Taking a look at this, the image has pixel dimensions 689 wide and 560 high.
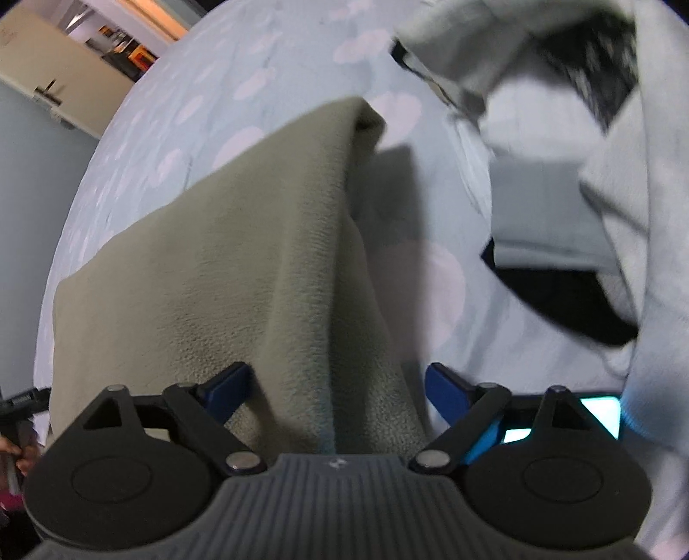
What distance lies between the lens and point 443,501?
0.04m

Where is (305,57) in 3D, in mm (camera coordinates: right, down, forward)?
(-50, -313, 352)

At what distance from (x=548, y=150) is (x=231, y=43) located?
0.73 meters

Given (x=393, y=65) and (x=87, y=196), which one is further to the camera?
(x=87, y=196)

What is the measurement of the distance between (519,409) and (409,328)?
0.10 metres

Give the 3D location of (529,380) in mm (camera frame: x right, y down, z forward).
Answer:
(95, 46, 142)

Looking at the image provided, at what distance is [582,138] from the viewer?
0.10m

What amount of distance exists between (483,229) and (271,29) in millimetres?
581

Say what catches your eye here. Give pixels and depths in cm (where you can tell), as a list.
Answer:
- doorway (142, 26)
- grey-white clothes (559, 172): 10.8 cm
- fleece (224, 258)

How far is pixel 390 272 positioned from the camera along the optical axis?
0.20 metres

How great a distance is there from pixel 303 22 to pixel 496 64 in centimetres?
47.0

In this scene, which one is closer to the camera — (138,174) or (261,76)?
(261,76)

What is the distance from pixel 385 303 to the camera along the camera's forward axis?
0.631ft

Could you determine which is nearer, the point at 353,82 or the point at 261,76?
the point at 353,82

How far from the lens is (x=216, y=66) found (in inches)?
19.82

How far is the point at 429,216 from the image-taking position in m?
0.20

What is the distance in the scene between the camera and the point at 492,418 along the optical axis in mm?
73

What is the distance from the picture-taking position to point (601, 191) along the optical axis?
90mm
